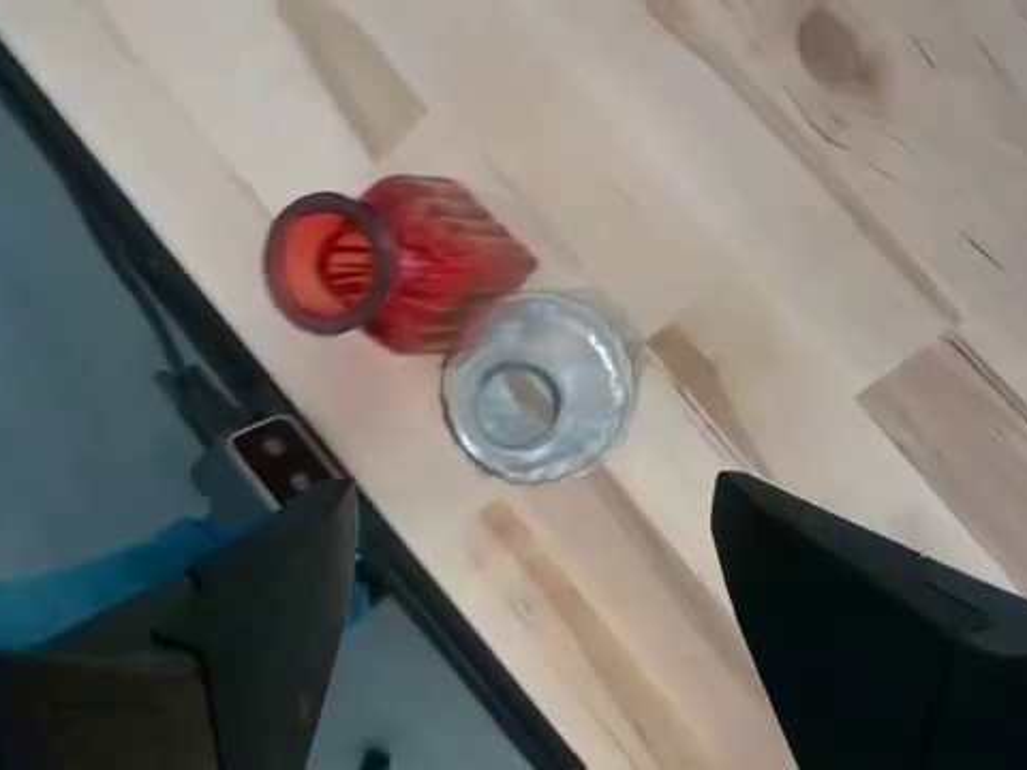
**Question:** Choose which is wider in reality, the red vase or the vase lip.
**Answer:** The red vase

**Question:** Which lateral direction should the vase lip be displaced in so that it is horizontally centred in the frame, the camera remaining stationary?
**Answer:** Right

